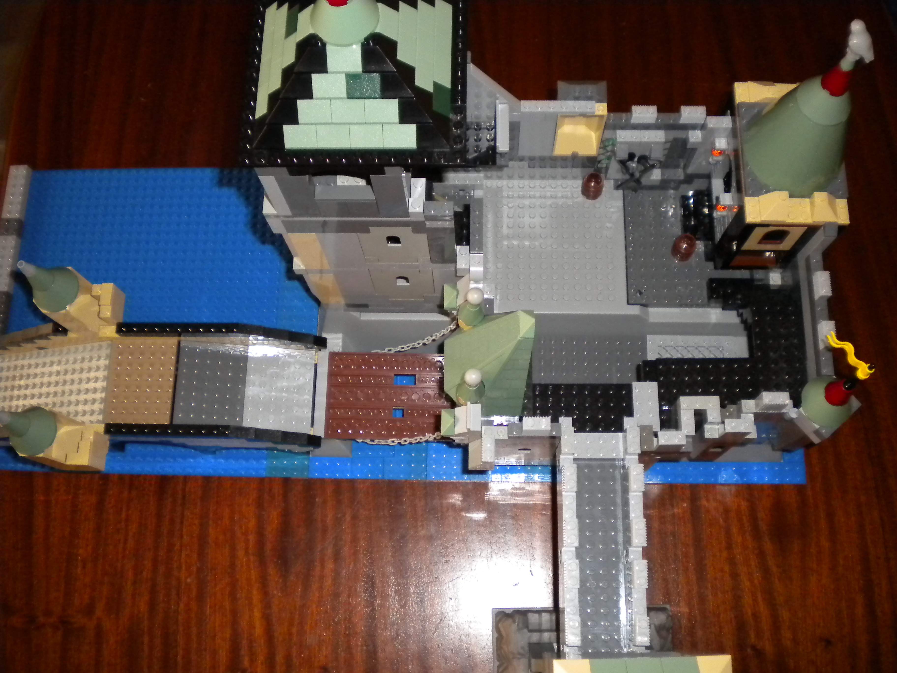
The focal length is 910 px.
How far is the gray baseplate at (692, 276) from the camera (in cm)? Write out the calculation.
Edges: (626, 274), (748, 274)
True span ≈ 9.0 cm
Span in pixels = 748 - 626 = 122 px
Distance from the camera = focal length × true span / span in pixels = 910 × 9.0 / 122 = 67.1 cm
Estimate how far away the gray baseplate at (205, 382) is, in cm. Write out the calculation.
Edges: (208, 341), (208, 424)
True span ≈ 5.9 cm
Span in pixels = 424 - 341 = 83 px
Distance from the camera = focal length × true span / span in pixels = 910 × 5.9 / 83 = 64.7 cm
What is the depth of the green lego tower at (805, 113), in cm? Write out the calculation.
Edges: (871, 41), (746, 167)
True span ≈ 10.2 cm
Span in pixels = √((871 - 746)² + (167 - 41)²) = 177 px
Distance from the camera = focal length × true span / span in pixels = 910 × 10.2 / 177 = 52.4 cm
